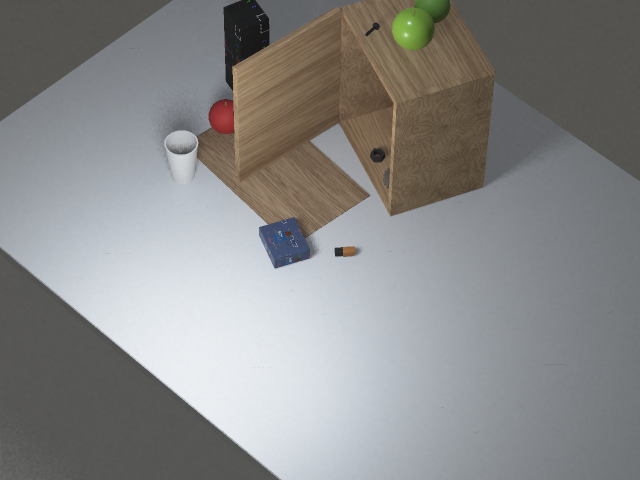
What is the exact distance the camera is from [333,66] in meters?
4.522

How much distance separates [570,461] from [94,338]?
151.1 centimetres

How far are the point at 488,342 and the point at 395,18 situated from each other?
2.086ft

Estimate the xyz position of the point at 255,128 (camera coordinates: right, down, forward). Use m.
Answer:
(-0.126, -0.218, 4.478)

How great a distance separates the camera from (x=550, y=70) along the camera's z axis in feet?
19.201

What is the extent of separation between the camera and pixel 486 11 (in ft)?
19.625

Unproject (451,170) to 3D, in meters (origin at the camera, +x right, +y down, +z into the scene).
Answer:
(0.257, -0.136, 4.486)

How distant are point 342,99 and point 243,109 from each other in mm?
278

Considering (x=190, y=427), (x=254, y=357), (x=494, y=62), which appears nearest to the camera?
(x=254, y=357)

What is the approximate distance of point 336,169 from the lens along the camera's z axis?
4.595 m

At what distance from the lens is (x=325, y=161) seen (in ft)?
15.117

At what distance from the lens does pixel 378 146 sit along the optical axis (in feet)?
15.149

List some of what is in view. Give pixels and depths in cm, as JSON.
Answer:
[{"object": "cup", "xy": [181, 155], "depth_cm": 448.7}]

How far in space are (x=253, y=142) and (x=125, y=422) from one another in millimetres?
941

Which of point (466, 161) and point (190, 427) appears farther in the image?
point (190, 427)

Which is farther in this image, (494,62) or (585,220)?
(494,62)

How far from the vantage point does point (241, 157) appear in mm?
4511

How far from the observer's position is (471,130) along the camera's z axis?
14.483ft
